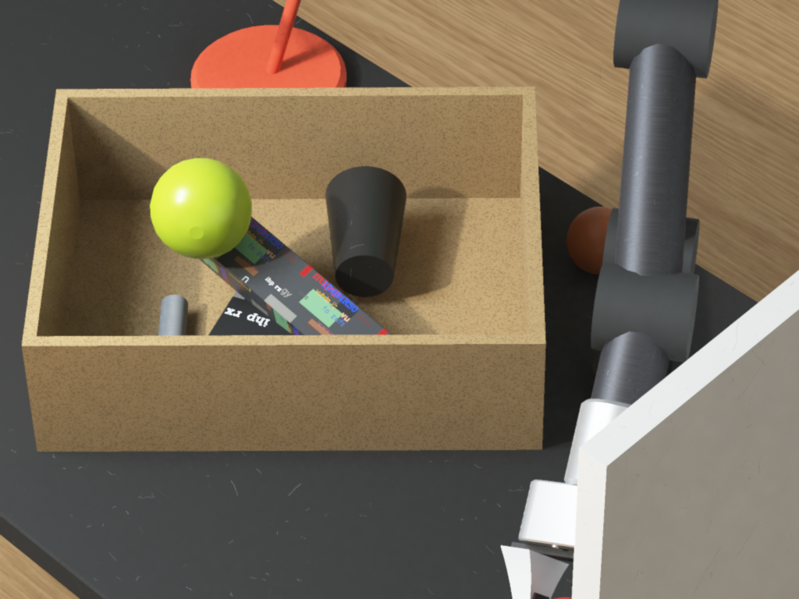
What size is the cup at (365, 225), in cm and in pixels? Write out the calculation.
True size ≈ 11.2 cm
Edges: (365, 166), (365, 296)
Apparent size = 296 - 166 = 130 px
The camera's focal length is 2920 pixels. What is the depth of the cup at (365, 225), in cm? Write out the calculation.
Distance from the camera = focal length × true size / apparent size = 2920 × 11.2 / 130 = 251.6 cm
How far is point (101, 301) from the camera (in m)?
2.433
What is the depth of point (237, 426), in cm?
229.6
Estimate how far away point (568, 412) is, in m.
2.341
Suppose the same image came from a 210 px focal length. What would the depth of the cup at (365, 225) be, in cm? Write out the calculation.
Distance from the camera = focal length × true size / apparent size = 210 × 11.2 / 130 = 18.1 cm
